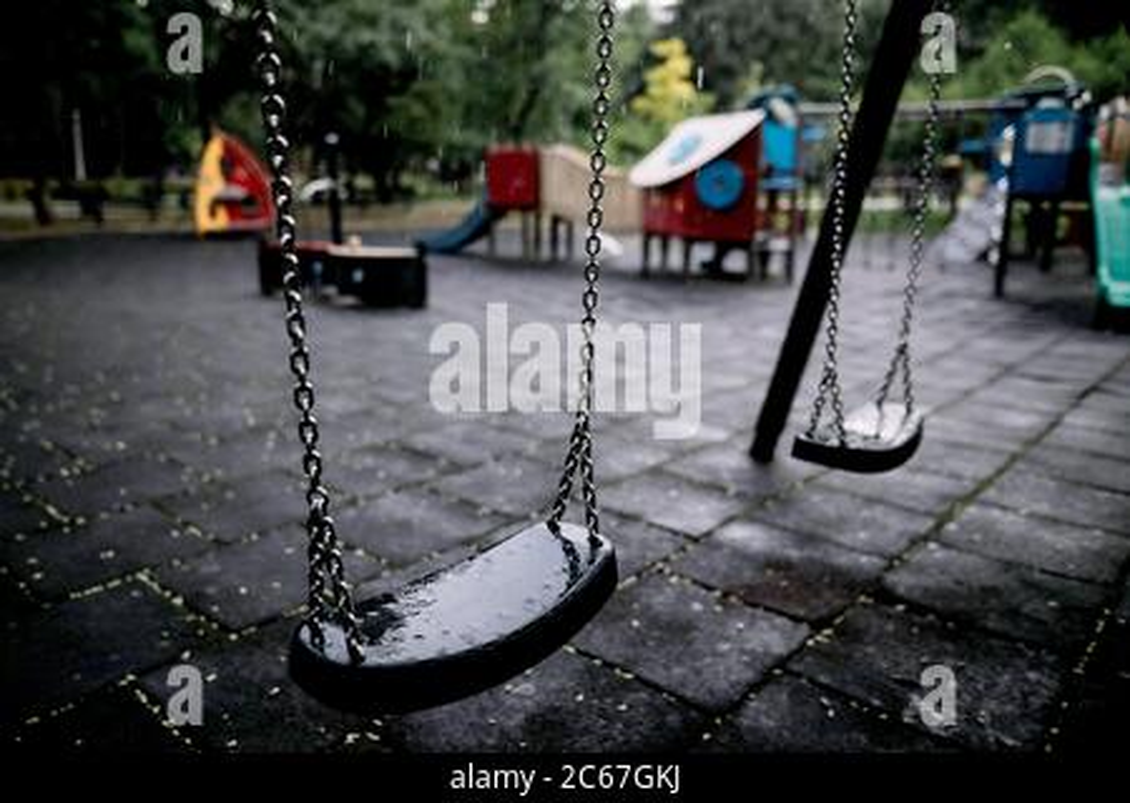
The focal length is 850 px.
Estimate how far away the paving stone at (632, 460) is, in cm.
402.7
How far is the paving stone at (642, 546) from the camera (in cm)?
306.1
